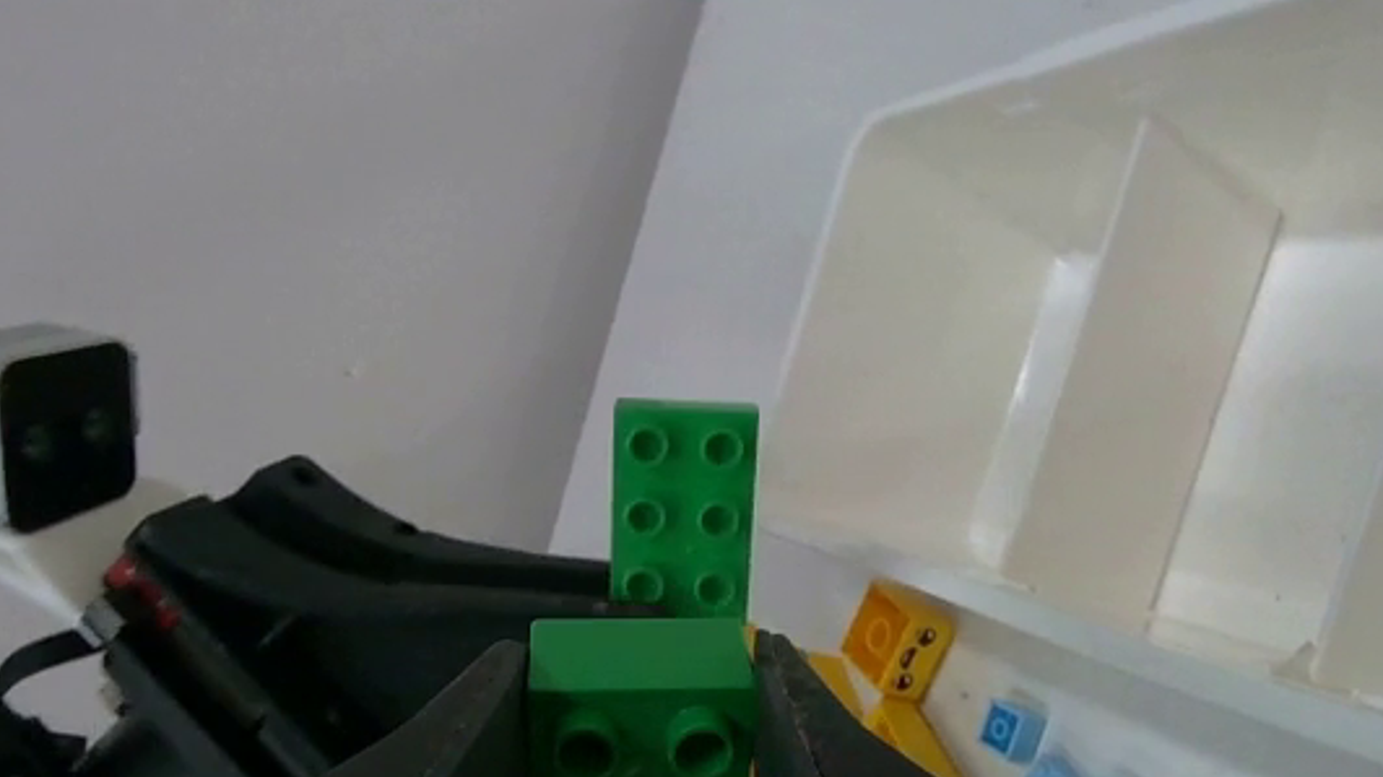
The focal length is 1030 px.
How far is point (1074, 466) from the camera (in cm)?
27.1
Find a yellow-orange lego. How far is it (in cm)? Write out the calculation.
Position in the image: (898, 637)
Edge pixels: (854, 619), (937, 664)
Apparent size = √((937 − 854)² + (664 − 619)²) = 94 px
Real size ≈ 3.5 cm
Depth = focal length × real size / apparent size = 1030 × 3.5 / 94 = 38.4 cm
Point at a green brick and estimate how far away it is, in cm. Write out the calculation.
Position in the image: (685, 456)
Edge pixels: (614, 507), (752, 512)
Apparent size = √((752 − 614)² + (512 − 507)²) = 138 px
Real size ≈ 3.0 cm
Depth = focal length × real size / apparent size = 1030 × 3.0 / 138 = 22.4 cm
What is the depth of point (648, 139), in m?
0.843
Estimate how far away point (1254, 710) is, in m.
0.175
